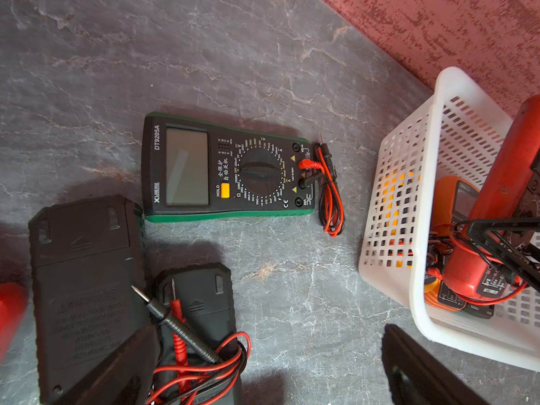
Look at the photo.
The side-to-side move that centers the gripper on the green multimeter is 5 centimeters to the left.
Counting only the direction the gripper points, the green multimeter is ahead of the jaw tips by 14 centimeters.
